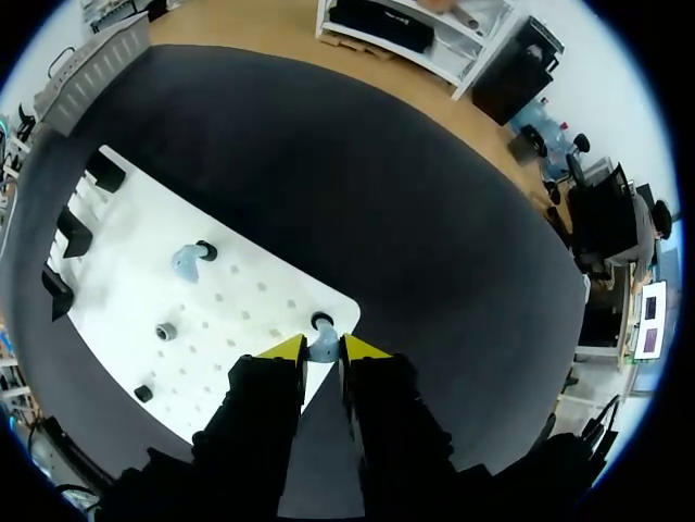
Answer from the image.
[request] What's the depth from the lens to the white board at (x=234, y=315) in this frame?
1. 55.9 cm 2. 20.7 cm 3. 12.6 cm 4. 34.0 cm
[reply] 3.
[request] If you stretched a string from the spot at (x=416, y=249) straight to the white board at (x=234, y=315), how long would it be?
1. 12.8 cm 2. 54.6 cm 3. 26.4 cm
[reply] 1.
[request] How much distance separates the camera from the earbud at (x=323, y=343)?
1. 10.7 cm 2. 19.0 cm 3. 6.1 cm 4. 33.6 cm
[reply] 1.
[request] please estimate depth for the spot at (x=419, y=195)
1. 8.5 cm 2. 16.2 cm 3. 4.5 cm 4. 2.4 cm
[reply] 2.
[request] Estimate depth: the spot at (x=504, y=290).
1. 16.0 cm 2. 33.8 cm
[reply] 1.
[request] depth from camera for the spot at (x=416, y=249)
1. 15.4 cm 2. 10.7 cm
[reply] 1.
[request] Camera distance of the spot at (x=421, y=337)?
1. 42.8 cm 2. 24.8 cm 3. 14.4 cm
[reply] 3.
